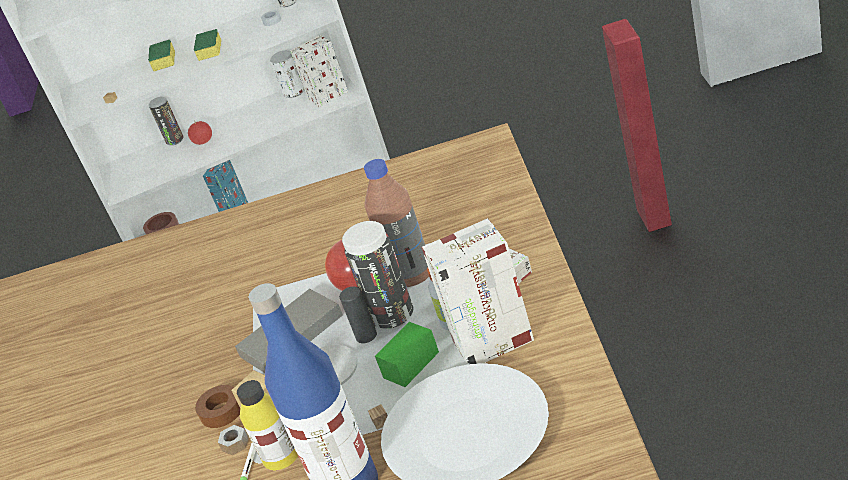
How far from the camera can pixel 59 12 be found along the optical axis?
2.92 meters

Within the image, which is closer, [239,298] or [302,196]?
[239,298]

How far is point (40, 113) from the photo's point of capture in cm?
437.5

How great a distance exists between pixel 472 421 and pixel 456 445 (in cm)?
4.0

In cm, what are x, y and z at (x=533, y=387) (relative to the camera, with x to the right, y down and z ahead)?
(13.1, 17.7, 141.6)

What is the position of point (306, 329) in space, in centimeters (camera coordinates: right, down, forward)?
(-16.1, 12.2, 161.4)

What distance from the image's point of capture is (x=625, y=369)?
254.8 centimetres

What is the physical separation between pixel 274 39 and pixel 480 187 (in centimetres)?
142.7

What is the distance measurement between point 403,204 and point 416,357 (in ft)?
0.71

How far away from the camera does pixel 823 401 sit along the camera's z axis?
7.664 feet

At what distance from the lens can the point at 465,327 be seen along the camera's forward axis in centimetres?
146.0

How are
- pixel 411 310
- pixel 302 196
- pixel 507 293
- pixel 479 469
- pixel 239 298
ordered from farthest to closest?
pixel 302 196 → pixel 239 298 → pixel 411 310 → pixel 507 293 → pixel 479 469

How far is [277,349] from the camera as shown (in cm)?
125.0

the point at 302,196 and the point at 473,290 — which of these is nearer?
the point at 473,290

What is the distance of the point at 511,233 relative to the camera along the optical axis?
170.2 cm

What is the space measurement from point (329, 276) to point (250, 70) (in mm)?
1813

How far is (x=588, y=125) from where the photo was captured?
131.70 inches
